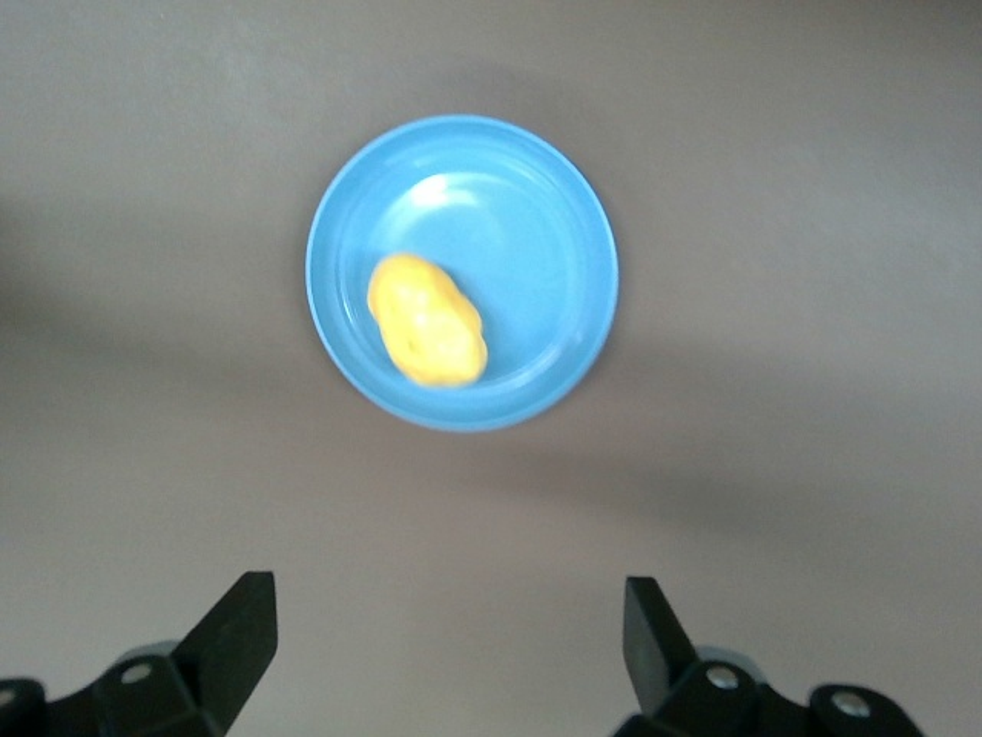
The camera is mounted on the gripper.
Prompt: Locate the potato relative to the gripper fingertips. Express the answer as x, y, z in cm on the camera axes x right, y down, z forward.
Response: (-3.0, -8.9, 19.2)

